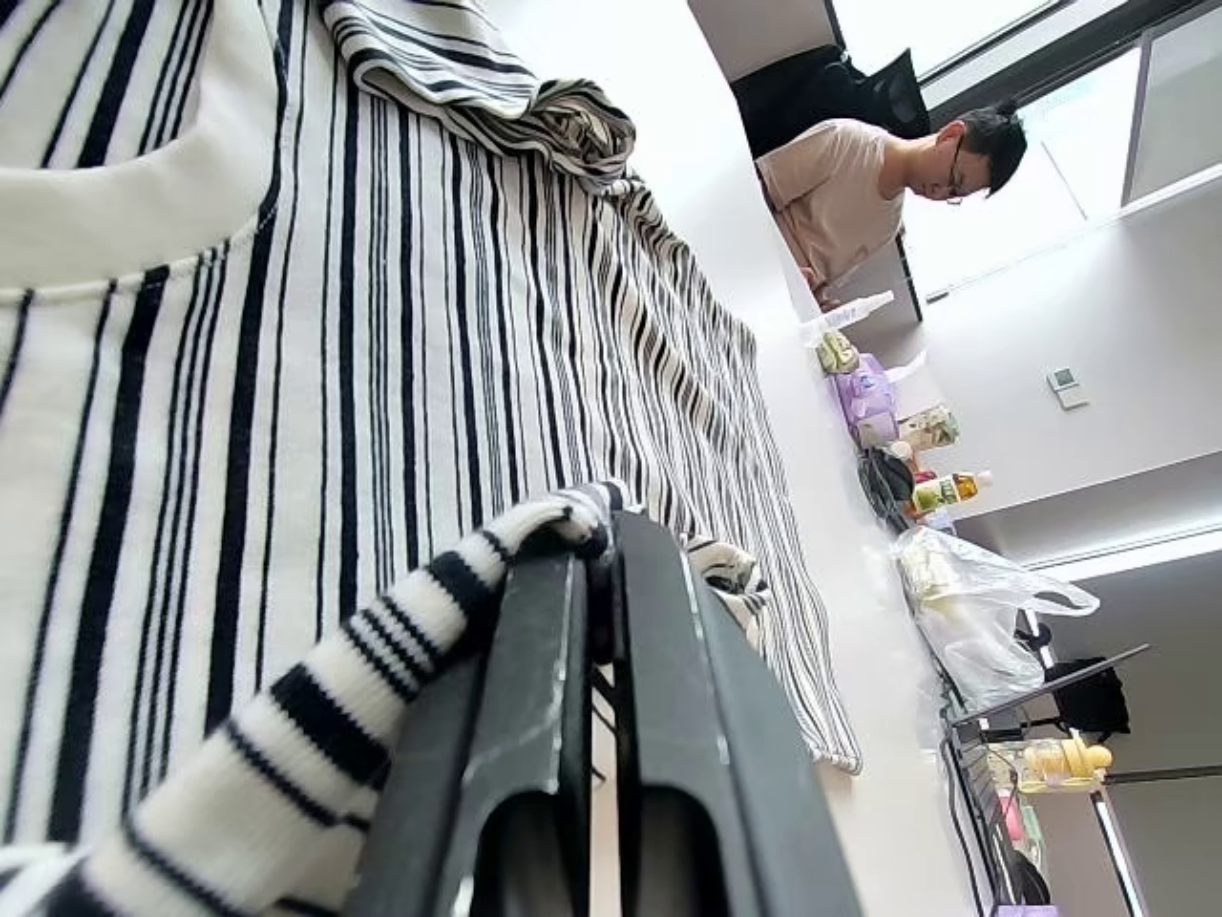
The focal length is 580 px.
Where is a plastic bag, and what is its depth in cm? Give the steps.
Pixel: (969, 593)
Edges: (953, 679), (1003, 557)
Size in pixels = sqrt((1003 - 953)^2 + (679 - 557)^2) = 132 px
Real size: about 18.6 cm
Depth = focal length * real size / size in pixels = 580 * 18.6 / 132 = 81.7 cm
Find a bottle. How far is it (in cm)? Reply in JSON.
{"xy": [951, 488], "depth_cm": 111.0}
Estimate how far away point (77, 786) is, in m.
0.075
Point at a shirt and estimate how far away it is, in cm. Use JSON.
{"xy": [821, 180], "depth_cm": 152.1}
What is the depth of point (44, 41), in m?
0.101
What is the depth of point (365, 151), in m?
0.163
